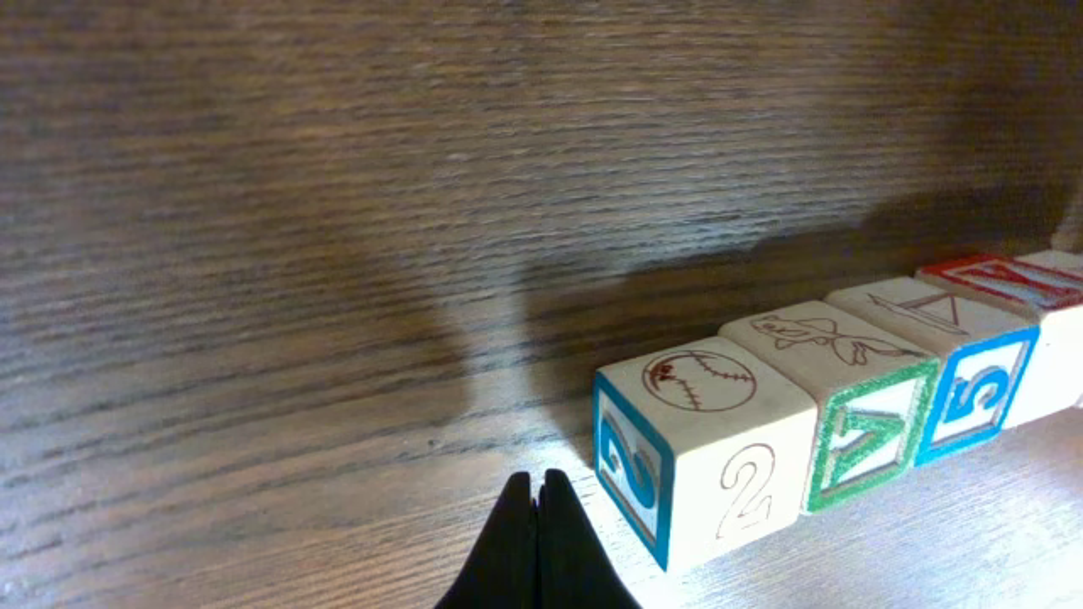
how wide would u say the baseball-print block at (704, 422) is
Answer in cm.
It measures about 4.3 centimetres.
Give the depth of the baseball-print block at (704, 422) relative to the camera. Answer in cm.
Depth: 9.1 centimetres.
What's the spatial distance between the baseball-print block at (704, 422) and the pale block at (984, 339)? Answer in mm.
Approximately 63 millimetres.
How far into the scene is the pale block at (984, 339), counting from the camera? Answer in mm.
Estimated at 107 millimetres.
